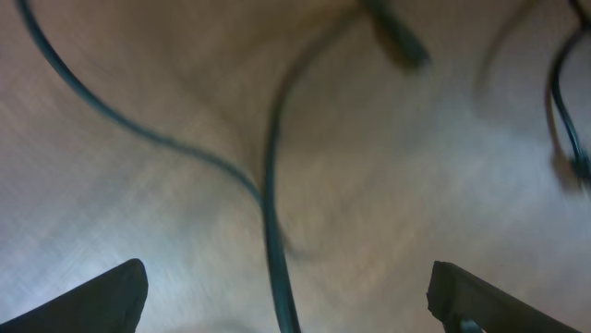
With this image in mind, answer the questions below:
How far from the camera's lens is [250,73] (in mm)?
159

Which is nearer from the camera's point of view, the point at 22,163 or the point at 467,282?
the point at 467,282

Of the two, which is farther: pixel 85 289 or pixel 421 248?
pixel 421 248

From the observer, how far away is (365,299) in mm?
185

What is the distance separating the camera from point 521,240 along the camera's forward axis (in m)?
0.190

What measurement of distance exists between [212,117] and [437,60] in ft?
0.423

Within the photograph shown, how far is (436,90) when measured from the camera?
0.558 ft

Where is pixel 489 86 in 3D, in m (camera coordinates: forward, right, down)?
(0.173, 0.115, -0.046)

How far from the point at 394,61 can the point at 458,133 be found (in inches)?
2.25

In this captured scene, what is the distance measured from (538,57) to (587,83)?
0.036m

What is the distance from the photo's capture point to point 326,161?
170 mm

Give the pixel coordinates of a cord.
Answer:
[268, 185]

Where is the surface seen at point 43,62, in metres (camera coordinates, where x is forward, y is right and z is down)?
(0.149, -0.125, -0.052)

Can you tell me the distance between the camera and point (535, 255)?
19.2 centimetres

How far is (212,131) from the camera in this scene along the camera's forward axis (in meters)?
0.162

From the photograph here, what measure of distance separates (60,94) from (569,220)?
308 millimetres

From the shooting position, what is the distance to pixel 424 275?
18.6 cm

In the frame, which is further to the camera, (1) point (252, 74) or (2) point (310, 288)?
(2) point (310, 288)
